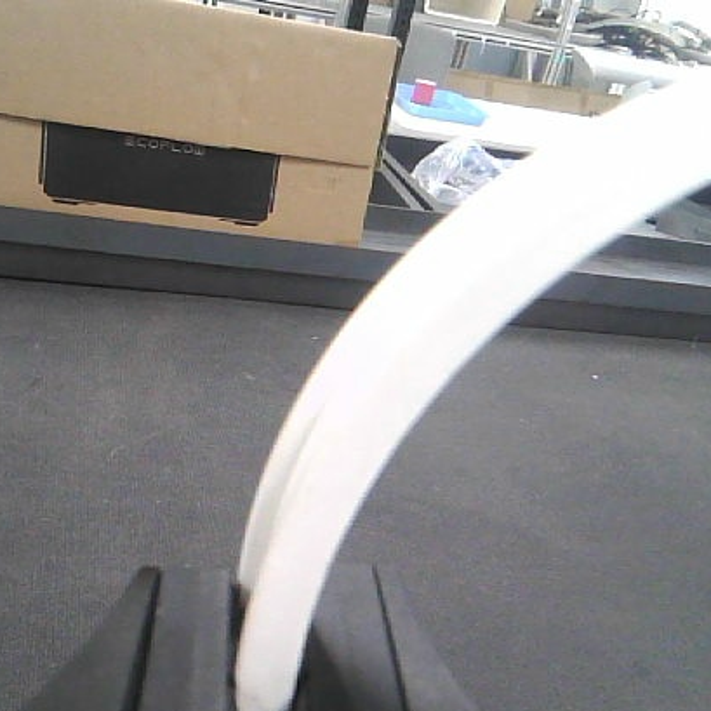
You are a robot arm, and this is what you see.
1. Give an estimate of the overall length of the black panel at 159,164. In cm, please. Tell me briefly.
I make the black panel at 159,164 about 24.1cm.
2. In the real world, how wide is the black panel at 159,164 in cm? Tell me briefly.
I'd put it at 7.4cm.
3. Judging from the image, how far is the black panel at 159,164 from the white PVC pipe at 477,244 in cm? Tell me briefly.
About 83.3cm apart.
